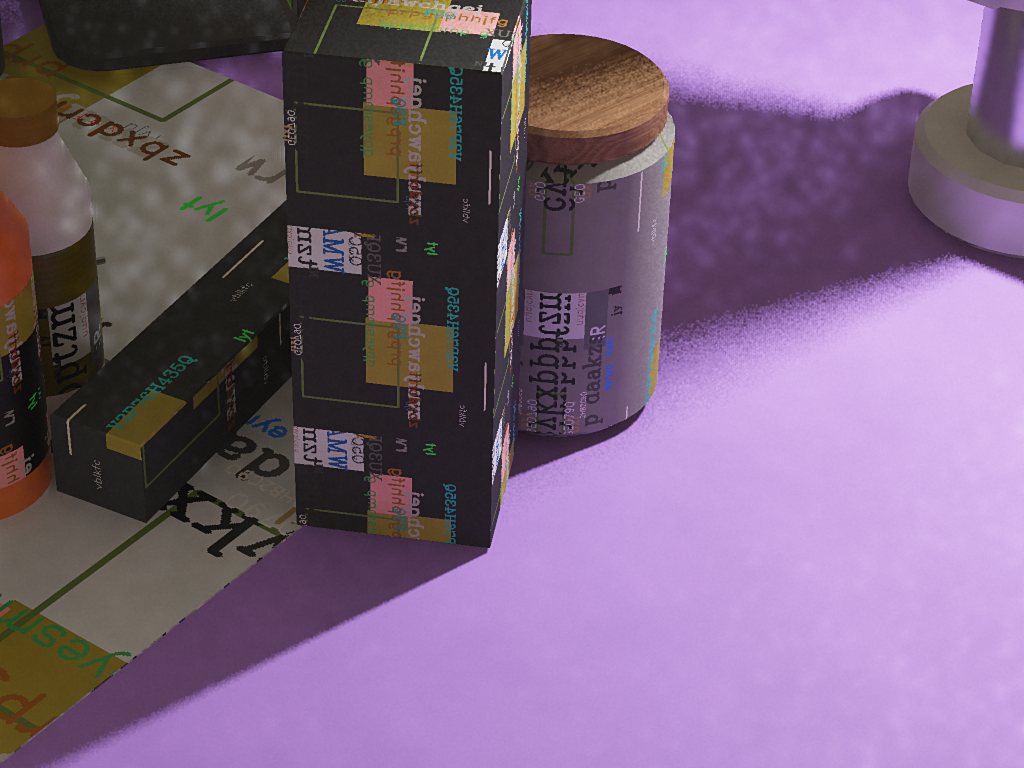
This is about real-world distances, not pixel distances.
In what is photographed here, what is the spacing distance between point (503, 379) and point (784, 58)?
1.302ft

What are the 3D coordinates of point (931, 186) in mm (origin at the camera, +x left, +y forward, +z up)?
(-190, 1191, 89)

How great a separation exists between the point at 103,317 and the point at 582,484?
229mm

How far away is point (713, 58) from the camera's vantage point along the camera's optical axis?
1.322 meters

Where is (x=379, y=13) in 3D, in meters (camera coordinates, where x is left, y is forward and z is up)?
(0.046, 0.917, 0.129)

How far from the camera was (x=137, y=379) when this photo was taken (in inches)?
40.46

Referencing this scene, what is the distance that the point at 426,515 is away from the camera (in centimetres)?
100.5

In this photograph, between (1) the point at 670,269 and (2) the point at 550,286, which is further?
(1) the point at 670,269

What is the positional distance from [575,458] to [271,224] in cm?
17.2

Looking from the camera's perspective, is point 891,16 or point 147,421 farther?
point 891,16

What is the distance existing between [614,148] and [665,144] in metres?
0.030

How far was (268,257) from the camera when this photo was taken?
1.098m

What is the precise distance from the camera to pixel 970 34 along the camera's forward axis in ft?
4.425

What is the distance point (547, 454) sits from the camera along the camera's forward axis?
1060mm

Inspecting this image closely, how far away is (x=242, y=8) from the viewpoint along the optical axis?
1.329m

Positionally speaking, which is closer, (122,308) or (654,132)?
(654,132)

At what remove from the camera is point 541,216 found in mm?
999
